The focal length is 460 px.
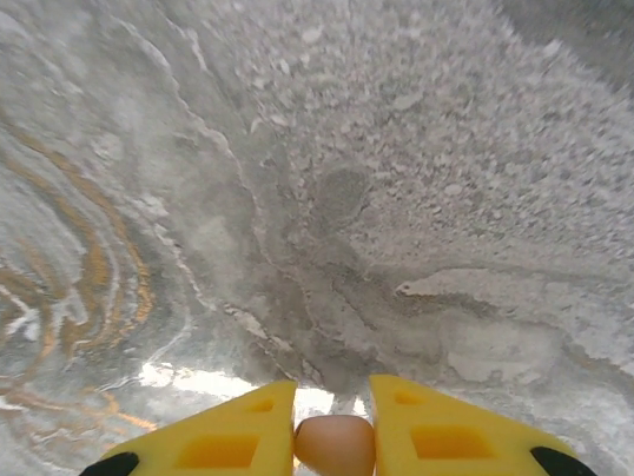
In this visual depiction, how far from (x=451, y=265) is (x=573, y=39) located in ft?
0.167

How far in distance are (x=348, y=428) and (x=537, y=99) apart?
7.5cm

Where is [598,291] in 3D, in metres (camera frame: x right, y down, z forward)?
(0.061, 0.012, 0.098)

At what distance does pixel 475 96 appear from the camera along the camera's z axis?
0.297 feet

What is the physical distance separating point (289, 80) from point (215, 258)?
0.041 m

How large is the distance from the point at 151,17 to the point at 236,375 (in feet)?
0.260

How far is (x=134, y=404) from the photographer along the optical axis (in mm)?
111

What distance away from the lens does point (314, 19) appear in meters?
0.089

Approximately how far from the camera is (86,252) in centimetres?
10.3

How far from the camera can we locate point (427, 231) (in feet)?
0.320

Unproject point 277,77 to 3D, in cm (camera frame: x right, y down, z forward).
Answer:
(-0.8, -3.3, 9.2)

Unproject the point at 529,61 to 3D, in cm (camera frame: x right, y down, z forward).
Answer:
(4.2, -3.5, 8.8)

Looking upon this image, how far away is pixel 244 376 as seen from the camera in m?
0.108

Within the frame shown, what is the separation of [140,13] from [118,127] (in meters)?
0.023

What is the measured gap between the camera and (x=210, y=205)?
9.9cm

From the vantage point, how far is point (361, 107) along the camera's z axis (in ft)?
0.304

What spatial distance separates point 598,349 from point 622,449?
0.087 feet

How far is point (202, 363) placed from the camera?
10.8cm
